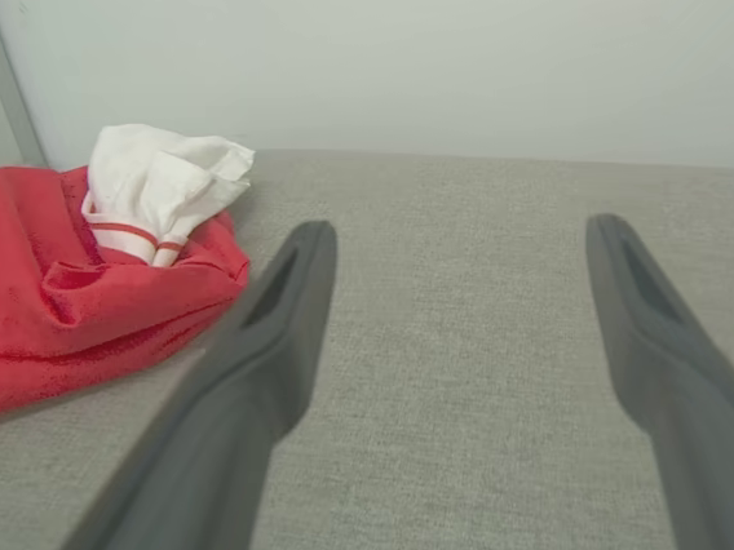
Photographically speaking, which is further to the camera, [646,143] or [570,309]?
[646,143]

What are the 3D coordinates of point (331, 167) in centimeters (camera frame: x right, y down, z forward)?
(-2.8, -8.5, 50.4)

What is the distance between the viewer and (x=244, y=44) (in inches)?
27.93

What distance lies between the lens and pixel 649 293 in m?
0.081

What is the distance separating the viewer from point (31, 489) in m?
0.279

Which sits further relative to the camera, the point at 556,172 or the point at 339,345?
the point at 556,172

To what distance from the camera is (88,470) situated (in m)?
0.280

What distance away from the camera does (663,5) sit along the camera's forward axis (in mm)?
545

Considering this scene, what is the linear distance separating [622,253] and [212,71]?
725 millimetres

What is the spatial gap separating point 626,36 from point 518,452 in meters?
0.484

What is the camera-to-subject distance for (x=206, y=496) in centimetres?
7.3

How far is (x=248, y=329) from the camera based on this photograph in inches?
3.50

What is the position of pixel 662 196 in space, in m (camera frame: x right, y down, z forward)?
(0.202, -0.052, 0.406)

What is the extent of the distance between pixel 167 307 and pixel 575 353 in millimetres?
185

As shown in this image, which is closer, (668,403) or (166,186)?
(668,403)

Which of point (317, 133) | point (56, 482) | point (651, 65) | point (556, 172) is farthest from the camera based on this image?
point (317, 133)

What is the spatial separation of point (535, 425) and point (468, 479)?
36mm

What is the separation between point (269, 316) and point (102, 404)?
246mm

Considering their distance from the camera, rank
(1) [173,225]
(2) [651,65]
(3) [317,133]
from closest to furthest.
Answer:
1. (1) [173,225]
2. (2) [651,65]
3. (3) [317,133]

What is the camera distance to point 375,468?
0.845 feet

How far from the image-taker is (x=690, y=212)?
1.251 ft

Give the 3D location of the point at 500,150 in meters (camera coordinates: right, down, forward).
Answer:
(0.146, -0.138, 0.681)

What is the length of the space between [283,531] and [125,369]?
116 mm
